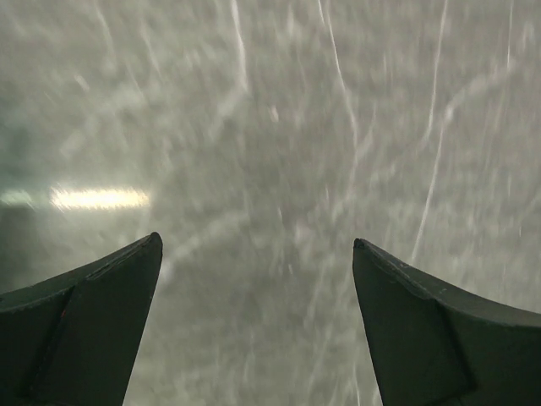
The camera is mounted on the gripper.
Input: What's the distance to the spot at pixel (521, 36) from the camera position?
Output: about 462 mm
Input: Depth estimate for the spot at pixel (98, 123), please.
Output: about 289 mm
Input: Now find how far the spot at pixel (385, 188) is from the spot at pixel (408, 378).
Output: about 308 mm
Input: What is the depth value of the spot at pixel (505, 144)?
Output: about 438 mm
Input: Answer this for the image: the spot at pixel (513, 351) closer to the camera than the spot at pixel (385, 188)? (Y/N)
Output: Y
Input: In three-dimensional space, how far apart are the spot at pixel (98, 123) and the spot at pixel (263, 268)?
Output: about 200 mm
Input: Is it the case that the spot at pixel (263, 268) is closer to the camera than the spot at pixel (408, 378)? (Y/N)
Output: N
